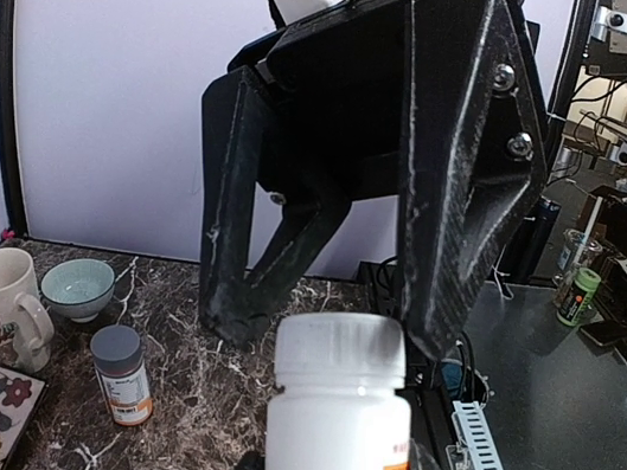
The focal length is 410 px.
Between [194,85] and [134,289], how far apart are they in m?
0.342

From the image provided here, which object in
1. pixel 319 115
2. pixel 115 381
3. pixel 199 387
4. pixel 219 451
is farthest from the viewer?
pixel 199 387

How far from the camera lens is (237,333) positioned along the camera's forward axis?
99 millimetres

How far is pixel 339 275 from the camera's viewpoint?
2.602 ft

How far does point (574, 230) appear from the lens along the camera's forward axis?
0.772 meters

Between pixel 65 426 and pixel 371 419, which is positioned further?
pixel 65 426

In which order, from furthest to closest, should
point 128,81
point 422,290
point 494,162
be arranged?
point 128,81 > point 494,162 > point 422,290

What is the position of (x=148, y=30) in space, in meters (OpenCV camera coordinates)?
(-0.271, -0.337, 0.575)

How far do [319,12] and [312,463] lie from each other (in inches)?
4.96

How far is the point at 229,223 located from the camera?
10.1cm

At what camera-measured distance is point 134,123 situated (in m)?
0.648

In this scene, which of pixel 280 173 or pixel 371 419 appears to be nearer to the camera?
pixel 371 419

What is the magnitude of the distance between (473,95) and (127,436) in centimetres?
44.9

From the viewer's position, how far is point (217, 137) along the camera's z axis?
111 millimetres

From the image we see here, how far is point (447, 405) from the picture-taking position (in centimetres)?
47.5

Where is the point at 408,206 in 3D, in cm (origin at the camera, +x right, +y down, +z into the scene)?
(1.7, -0.5, 7.2)

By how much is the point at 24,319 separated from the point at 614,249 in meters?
3.659

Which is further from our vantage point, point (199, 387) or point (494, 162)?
point (199, 387)

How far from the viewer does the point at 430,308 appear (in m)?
0.065

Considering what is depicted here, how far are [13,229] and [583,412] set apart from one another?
109.3 centimetres

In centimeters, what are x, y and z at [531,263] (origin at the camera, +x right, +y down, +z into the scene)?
(45.4, 5.6, 76.4)

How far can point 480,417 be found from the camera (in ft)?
1.509
